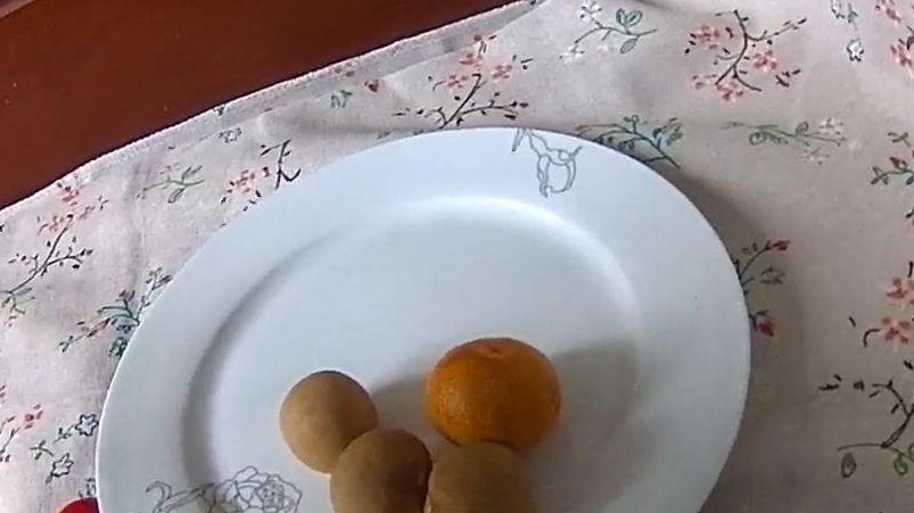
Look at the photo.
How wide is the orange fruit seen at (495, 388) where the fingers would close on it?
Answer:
Something like 1.4 inches.
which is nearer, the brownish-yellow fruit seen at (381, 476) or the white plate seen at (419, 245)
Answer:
the brownish-yellow fruit
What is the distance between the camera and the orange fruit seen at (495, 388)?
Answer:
Somewhere near 8.3 inches.
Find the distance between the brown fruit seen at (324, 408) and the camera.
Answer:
Somewhere near 9.1 inches.
